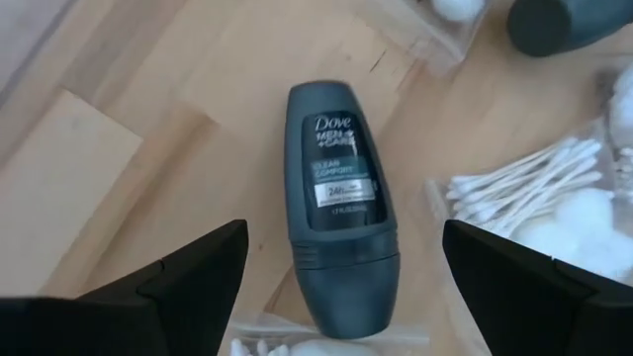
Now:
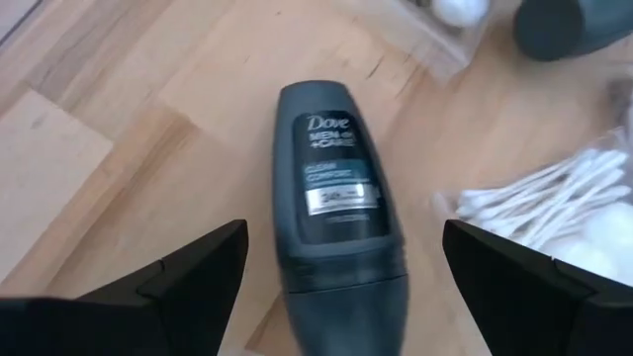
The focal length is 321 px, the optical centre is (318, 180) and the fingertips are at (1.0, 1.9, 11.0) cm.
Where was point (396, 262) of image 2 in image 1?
[389, 244]
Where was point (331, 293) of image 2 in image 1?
[335, 270]
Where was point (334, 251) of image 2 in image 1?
[337, 237]
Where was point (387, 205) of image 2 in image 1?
[383, 195]
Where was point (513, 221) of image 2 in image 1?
[495, 203]
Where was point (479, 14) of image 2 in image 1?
[475, 12]
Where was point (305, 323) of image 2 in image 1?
[313, 294]
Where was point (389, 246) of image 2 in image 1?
[384, 231]
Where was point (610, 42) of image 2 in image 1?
[598, 38]
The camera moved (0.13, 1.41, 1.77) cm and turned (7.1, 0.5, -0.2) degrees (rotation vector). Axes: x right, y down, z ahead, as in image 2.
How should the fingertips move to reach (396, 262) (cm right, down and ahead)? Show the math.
Match in image 1: (389, 244)
Lens distortion: small
Corrected for the turn = (389, 244) rotated by (-7.1, -0.5, 0.2) degrees = (388, 287)
Disparity in y = 287 − 262 = 25 px
Pixels from centre = 287 − 180 = 107 px
Depth = (focal length × move down − pixels from centre × move ahead) / disparity = (321 × 1.41 − 107 × 1.77) / 25 = (452.61 − 189.39) / 25 = 263.22 / 25 = 10.5 cm
Right of the camera = (x − centre x) × depth / focal length = (396 − 318) × 10.5 / 321 = 2.6 cm
Down from the camera = (y − centre y) × depth / focal length = (262 − 180) × 10.5 / 321 = 2.7 cm
Offset = (right, down, depth) − fingertips = (2.6, 2.7, 10.5) − (1.0, 1.9, 11.0) = (1.6, 0.8, -0.5) cm
Between the fingers? yes
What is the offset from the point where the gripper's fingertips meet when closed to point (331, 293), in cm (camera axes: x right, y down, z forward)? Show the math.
Match in image 1: (335, 270)
Lens distortion: small
Corrected for the turn = (335, 270) rotated by (-7.1, -0.5, 0.2) degrees = (332, 315)
Disparity in y = 315 − 293 = 22 px
Pixels from centre = 315 − 180 = 135 px
Depth = (focal length × move down − pixels from centre × move ahead) / disparity = (321 × 1.41 − 135 × 1.77) / 22 = (452.61 − 238.95) / 22 = 213.66 / 22 = 9.7 cm
Right of the camera = (x − centre x) × depth / focal length = (331 − 318) × 9.7 / 321 = 0.4 cm
Down from the camera = (y − centre y) × depth / focal length = (293 − 180) × 9.7 / 321 = 3.4 cm
Offset = (right, down, depth) − fingertips = (0.4, 3.4, 9.7) − (1.0, 1.9, 11.0) = (-0.6, 1.5, -1.3) cm
Between the fingers? maybe
